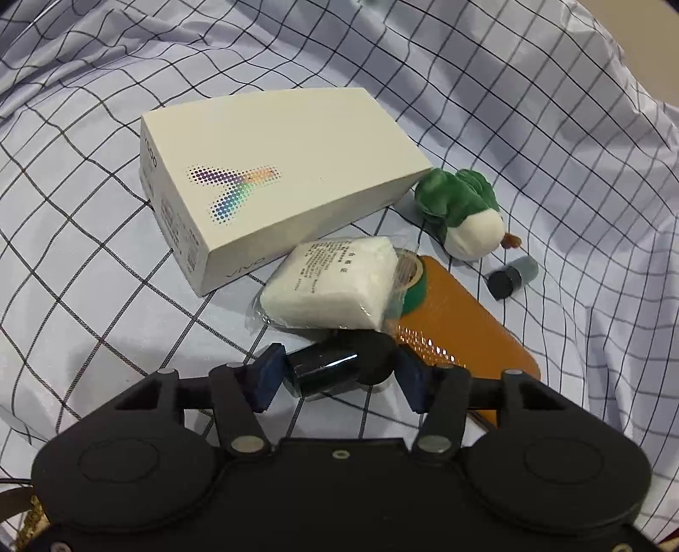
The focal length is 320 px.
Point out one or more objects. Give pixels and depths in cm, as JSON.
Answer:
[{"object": "small grey cylinder", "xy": [512, 276], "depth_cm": 25.2}, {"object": "dark grid", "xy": [551, 127], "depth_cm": 28.0}, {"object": "green tape roll", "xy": [413, 289], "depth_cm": 17.4}, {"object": "rounded black cap", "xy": [322, 367], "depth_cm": 13.7}]

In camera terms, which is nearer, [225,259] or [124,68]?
[225,259]

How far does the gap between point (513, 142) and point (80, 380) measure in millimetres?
433

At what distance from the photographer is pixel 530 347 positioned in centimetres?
26.0

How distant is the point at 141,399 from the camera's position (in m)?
0.075

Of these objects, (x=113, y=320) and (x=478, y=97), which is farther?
(x=478, y=97)

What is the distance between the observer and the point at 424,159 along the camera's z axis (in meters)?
0.221

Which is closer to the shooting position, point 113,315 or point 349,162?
point 113,315

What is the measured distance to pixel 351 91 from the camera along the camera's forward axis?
21.8cm

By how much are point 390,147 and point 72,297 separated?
0.718 feet

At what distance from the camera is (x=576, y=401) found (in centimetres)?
23.9

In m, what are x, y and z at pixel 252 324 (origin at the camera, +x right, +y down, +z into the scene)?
(-0.049, 0.026, 0.165)

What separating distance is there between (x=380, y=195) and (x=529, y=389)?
0.157m

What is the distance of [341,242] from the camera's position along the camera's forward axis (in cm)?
16.7

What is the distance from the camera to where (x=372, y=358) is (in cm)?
14.1

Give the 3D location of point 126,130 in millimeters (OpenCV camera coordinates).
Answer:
(-158, -107, 173)

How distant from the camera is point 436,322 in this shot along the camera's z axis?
0.193 metres

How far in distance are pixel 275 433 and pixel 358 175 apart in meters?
0.145
